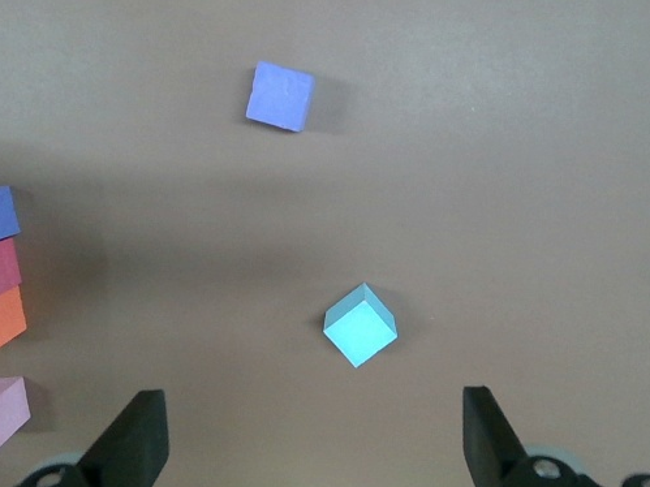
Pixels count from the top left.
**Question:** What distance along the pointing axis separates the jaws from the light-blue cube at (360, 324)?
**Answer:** 39.3 centimeters from the fingertips.

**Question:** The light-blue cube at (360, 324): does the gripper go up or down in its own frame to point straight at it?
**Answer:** Move down.

